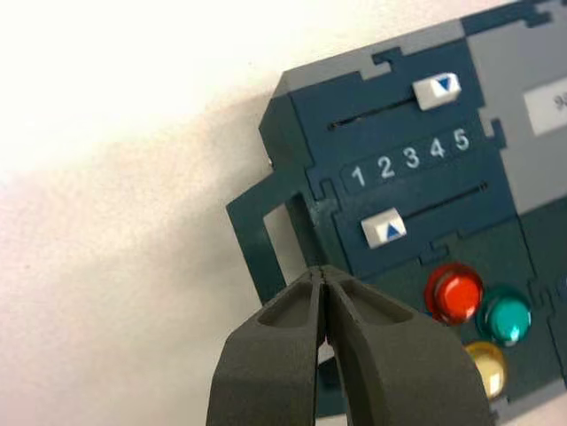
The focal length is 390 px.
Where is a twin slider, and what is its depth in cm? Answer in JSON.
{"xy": [436, 91], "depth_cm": 18.4}
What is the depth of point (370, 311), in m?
0.097
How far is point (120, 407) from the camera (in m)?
0.263
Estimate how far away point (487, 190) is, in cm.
20.8
